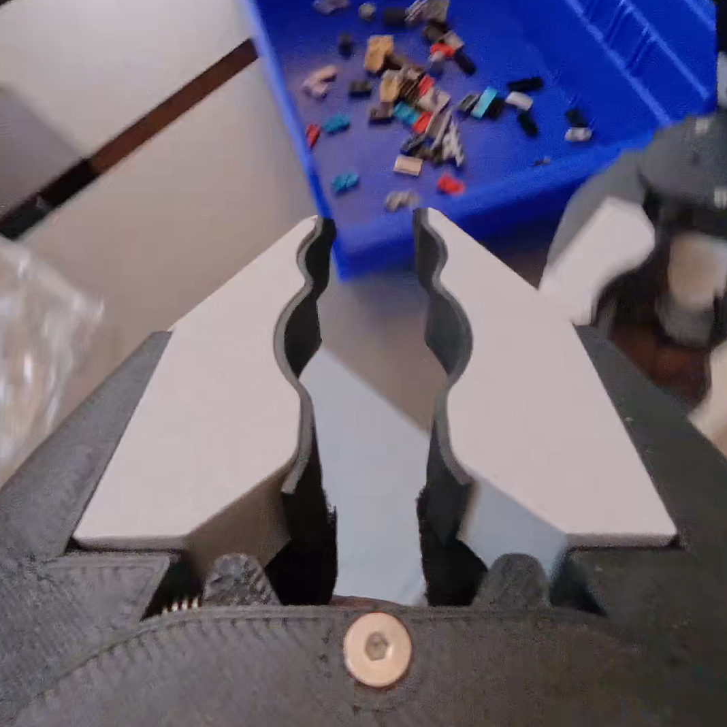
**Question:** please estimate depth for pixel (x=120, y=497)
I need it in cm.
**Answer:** Close to 7.2 centimeters.

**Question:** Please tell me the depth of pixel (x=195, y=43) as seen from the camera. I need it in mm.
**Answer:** Approximately 362 millimeters.

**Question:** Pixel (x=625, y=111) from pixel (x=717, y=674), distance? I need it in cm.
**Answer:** Around 32.8 centimeters.

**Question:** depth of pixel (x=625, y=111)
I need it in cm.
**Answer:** Its depth is about 30.2 centimeters.

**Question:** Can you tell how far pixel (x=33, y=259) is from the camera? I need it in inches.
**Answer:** 12.0 inches from the camera.

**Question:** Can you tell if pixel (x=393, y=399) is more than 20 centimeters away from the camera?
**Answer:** Yes

